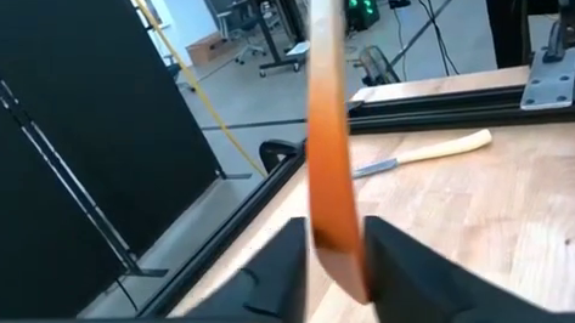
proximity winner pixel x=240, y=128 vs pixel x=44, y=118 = Pixel x=44, y=118.
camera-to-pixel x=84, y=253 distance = 6 feet.
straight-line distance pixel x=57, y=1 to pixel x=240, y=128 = 5 feet.
